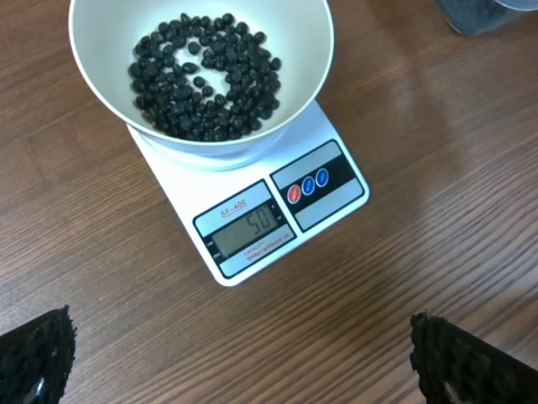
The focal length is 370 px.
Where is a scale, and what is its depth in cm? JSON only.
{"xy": [258, 200], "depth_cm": 29.5}
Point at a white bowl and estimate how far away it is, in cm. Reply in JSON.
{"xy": [109, 23], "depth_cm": 25.5}
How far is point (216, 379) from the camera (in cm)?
28.4
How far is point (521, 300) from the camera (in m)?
0.330
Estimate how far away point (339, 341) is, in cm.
30.2
